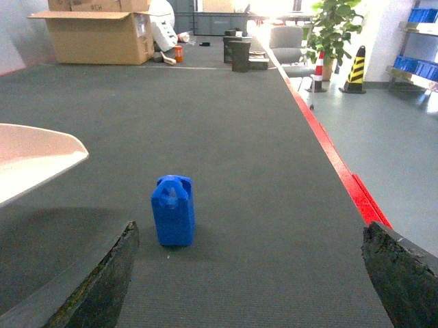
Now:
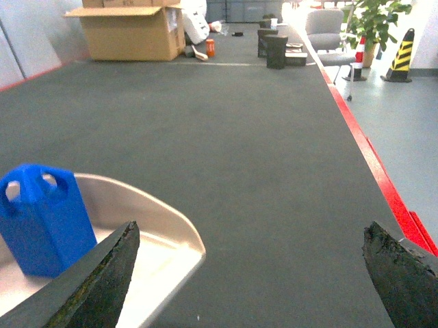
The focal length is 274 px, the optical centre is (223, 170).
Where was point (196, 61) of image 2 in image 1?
[164, 65]
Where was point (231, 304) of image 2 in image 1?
[198, 245]
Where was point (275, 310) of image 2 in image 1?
[237, 247]
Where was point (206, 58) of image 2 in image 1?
[174, 62]
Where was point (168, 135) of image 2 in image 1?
[138, 123]
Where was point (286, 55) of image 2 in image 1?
[249, 59]
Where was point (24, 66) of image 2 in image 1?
out of view
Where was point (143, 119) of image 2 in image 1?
[113, 111]
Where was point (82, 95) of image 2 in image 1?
[50, 92]
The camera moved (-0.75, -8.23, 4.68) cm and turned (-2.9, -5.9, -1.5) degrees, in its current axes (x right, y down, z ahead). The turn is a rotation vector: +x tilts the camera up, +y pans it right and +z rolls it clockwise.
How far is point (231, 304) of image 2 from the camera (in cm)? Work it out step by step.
Match in image 1: (198, 245)
Lens distortion: small
Without the rotation = (198, 245) rotated by (2.9, 5.9, 1.5) degrees = (225, 230)
Disparity in y = 230 - 304 = -74 px
Pixels from centre = 230 - 170 = 60 px
Depth = (focal length * move down - pixels from centre * move ahead) / disparity = (274 * (-8.23) - 60 * 4.68) / (-74) = (-2255.02 - 280.8) / (-74) = -2535.82 / (-74) = 34.3 cm
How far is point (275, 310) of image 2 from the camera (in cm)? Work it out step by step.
Match in image 1: (237, 247)
Lens distortion: small
Without the rotation = (237, 247) rotated by (2.9, 5.9, 1.5) degrees = (263, 234)
Disparity in y = 234 - 310 = -76 px
Pixels from centre = 234 - 170 = 64 px
Depth = (focal length * move down - pixels from centre * move ahead) / disparity = (274 * (-8.23) - 64 * 4.68) / (-76) = (-2255.02 - 299.52) / (-76) = -2554.54 / (-76) = 33.6 cm
